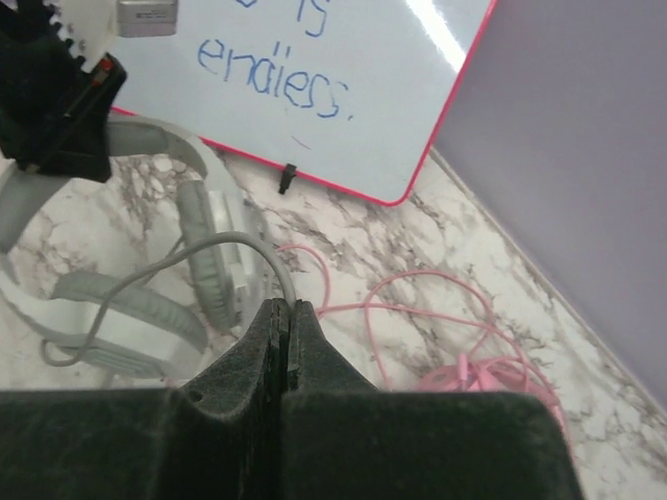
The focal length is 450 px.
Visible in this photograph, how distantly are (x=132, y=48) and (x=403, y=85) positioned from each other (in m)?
0.325

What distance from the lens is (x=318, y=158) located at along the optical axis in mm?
578

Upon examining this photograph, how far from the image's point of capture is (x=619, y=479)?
0.595 m

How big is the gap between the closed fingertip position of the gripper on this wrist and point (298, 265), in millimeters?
422

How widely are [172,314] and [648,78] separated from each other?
0.503 meters

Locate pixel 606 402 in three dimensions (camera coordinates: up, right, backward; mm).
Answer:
(-209, 372, -633)

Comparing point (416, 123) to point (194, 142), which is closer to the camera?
point (194, 142)

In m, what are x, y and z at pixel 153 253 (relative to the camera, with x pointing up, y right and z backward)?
(-0.004, -0.211, -0.518)

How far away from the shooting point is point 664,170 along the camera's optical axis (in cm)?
50.2

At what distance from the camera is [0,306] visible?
17.63 inches

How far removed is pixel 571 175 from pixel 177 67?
0.503 meters

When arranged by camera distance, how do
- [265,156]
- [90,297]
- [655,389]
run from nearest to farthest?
[90,297] < [265,156] < [655,389]

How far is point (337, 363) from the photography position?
91 mm

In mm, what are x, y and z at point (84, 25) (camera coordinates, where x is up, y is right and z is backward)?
(141, -156, -274)

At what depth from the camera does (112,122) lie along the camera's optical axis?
0.345 m

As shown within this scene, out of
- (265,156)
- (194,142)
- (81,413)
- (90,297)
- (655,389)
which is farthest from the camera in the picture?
(655,389)

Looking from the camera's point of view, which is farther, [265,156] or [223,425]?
[265,156]

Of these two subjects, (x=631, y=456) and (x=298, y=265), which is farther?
(x=631, y=456)

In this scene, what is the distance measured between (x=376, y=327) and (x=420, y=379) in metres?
0.082

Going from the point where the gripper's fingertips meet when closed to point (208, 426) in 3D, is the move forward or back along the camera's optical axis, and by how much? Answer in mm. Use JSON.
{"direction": "back", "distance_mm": 106}

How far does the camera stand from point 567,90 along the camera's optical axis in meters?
0.528

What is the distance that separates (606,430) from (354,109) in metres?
0.536

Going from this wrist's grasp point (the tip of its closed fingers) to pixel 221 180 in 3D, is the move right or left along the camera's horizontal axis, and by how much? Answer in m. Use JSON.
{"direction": "left", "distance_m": 0.068}

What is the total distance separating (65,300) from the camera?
281 millimetres

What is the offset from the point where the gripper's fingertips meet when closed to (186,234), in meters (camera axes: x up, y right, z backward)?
(0.030, -0.087, -0.154)

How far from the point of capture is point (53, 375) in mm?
441

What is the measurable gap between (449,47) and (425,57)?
29 mm
